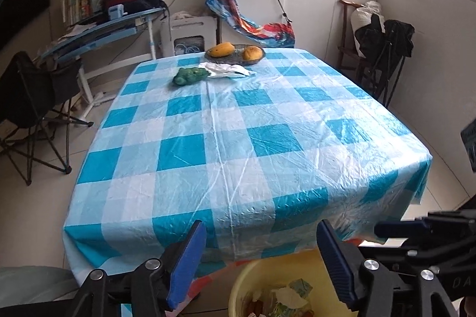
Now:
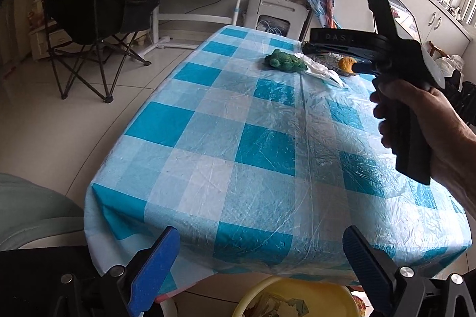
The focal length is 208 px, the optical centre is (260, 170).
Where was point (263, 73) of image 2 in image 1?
[173, 93]
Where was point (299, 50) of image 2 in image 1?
[204, 59]
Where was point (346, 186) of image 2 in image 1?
[258, 154]
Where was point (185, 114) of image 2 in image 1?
[115, 152]
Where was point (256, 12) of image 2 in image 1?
[170, 39]
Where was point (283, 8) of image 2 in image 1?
[193, 25]
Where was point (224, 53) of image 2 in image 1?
[139, 90]
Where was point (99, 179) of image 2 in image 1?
[68, 222]
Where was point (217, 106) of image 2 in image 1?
[138, 136]
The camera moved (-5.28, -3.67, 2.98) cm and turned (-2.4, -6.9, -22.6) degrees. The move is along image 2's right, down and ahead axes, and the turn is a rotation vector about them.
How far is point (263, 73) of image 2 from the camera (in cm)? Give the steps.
In image 1: (173, 93)
Lens distortion: too large to triangulate
Estimated depth: about 29.5 cm
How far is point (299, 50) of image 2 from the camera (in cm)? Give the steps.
In image 1: (204, 59)
Lens distortion: too large to triangulate
Estimated depth: about 40.6 cm
